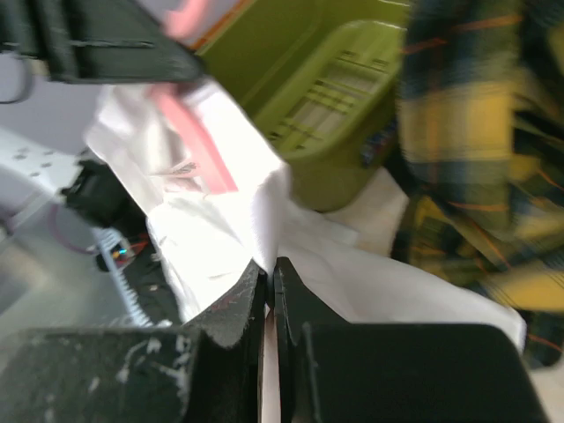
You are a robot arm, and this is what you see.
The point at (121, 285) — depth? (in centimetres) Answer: 55.5 cm
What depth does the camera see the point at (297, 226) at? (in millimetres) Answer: 484 mm
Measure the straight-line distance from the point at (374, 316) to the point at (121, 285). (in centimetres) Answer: 40.7 cm
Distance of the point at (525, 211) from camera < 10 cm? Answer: Nope
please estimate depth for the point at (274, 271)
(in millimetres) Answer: 119 mm
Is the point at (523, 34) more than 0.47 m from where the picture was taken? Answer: Nope
